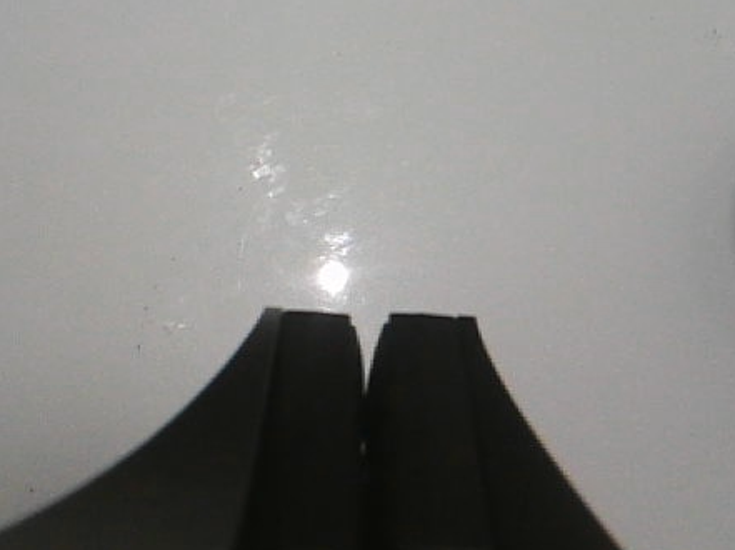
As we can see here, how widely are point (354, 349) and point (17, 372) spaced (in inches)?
13.56

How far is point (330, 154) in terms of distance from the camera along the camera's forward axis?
0.449 metres

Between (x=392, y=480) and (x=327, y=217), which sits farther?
(x=327, y=217)

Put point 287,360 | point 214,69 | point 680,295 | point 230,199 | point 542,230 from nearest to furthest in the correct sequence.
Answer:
point 287,360
point 680,295
point 542,230
point 230,199
point 214,69

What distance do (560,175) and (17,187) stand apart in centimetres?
30.2

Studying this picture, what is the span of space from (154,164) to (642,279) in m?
0.268

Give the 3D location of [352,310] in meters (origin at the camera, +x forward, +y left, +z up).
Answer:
(0.400, 0.007, -0.017)

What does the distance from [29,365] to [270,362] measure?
34.2 cm

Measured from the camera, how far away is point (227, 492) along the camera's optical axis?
7.6cm

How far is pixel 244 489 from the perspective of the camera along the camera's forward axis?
3.01 inches

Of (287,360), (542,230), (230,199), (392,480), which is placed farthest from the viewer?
(230,199)

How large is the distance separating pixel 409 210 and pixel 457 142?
0.170 feet

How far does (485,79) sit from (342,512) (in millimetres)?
415

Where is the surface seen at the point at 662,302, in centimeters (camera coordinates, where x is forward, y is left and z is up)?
(38.4, -13.7, -1.2)

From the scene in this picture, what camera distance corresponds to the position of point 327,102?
0.469 meters

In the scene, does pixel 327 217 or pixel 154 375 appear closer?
pixel 154 375

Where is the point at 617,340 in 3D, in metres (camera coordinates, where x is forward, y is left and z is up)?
(0.378, -0.114, -0.029)

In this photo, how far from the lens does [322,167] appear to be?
445 mm

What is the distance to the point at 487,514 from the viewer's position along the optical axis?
3.05 inches

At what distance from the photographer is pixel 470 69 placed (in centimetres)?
46.8

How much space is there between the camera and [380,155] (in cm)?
44.5

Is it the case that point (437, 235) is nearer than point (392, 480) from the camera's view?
No

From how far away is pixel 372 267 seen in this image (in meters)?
0.411
